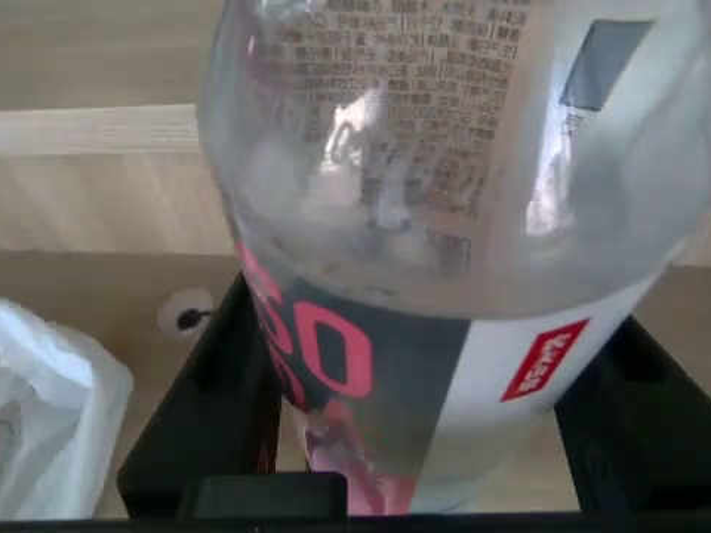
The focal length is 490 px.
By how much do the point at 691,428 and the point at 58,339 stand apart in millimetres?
429

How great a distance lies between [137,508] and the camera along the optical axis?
0.07 metres

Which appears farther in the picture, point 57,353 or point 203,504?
point 57,353

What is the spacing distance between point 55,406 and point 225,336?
399 millimetres

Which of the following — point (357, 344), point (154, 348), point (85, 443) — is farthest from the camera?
point (154, 348)

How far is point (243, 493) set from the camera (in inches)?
2.52

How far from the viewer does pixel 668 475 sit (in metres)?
0.07

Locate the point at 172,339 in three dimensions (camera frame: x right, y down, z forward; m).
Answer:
(-0.187, 0.075, 0.497)

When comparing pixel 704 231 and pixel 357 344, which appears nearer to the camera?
pixel 357 344

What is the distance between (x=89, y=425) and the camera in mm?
367

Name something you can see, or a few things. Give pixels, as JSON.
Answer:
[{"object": "bottle", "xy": [454, 221]}]

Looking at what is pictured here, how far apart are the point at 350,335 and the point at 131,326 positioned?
1.703ft

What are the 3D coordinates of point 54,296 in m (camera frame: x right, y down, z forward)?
(-0.350, 0.035, 0.563)

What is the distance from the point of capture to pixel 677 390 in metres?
0.08

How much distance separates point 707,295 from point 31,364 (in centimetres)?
58.9

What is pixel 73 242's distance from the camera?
1.795 feet

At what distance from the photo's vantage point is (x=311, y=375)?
77mm

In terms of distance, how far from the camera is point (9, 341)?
1.249 feet
